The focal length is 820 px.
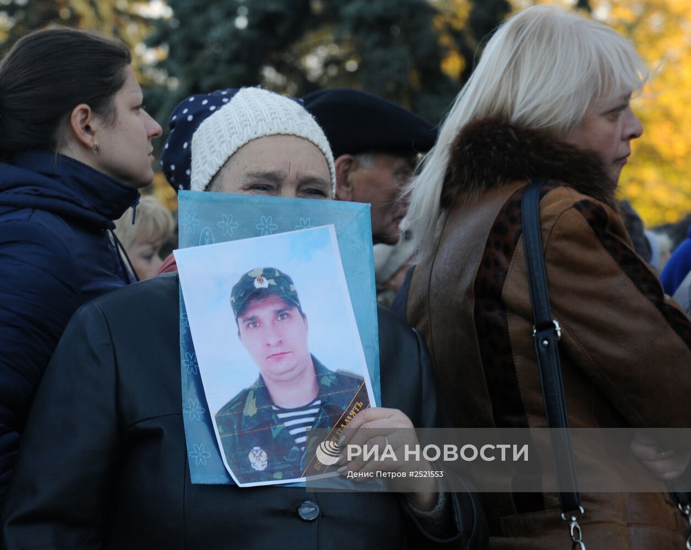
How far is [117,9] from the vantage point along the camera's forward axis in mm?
12922

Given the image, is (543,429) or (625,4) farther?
(625,4)

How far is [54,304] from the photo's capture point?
200cm

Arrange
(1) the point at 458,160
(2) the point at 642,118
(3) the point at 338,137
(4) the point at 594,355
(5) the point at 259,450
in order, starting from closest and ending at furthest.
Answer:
(5) the point at 259,450, (4) the point at 594,355, (1) the point at 458,160, (3) the point at 338,137, (2) the point at 642,118

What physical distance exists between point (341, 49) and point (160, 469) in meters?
9.47

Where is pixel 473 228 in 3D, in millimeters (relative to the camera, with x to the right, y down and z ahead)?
(374, -136, 2383)

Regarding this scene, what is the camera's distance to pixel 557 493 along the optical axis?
2139 mm

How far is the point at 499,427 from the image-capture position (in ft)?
7.49

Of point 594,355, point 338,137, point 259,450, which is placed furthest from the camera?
point 338,137

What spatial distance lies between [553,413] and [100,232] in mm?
1337

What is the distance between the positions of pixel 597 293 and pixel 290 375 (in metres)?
0.88

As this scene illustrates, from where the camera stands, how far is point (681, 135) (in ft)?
55.2

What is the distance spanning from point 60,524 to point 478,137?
1.58 metres

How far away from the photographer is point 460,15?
1049cm

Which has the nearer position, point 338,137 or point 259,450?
point 259,450

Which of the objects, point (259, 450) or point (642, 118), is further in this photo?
point (642, 118)

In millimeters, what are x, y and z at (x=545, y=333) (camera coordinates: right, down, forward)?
(519, 152, 2117)

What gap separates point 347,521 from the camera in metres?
1.83

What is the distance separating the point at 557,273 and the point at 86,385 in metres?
1.21

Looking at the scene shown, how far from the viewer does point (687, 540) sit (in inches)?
84.4

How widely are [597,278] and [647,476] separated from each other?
1.82ft

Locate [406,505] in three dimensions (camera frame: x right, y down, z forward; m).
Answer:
(0.14, 0.55, 1.94)

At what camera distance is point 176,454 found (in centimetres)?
177
